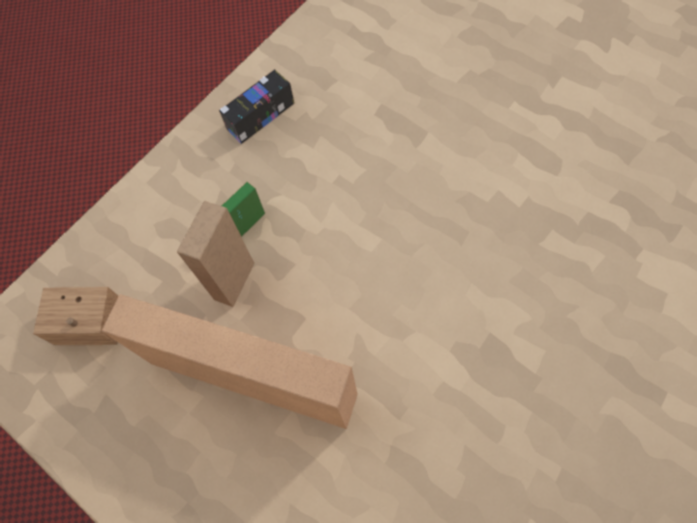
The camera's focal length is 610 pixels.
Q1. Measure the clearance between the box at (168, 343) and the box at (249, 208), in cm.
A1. 10.7

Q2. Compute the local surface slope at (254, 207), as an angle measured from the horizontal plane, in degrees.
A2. 90

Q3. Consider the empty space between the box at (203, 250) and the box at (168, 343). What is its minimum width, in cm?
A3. 4.2

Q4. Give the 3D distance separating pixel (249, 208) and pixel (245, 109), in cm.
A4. 11.2

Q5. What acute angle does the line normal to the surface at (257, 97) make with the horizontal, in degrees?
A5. 90

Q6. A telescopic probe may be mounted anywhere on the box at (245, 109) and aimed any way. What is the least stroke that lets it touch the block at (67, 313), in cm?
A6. 20.0

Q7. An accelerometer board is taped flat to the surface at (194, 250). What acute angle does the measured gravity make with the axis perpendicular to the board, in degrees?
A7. 1

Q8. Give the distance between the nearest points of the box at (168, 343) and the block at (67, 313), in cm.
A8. 3.9

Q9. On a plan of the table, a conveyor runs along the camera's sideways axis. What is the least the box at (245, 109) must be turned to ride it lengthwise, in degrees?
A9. 43

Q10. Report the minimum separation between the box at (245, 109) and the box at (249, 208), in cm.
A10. 7.8

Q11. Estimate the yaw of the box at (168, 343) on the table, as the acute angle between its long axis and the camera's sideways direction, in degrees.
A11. 18

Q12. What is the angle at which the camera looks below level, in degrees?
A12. 67

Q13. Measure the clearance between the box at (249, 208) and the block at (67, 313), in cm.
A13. 11.7

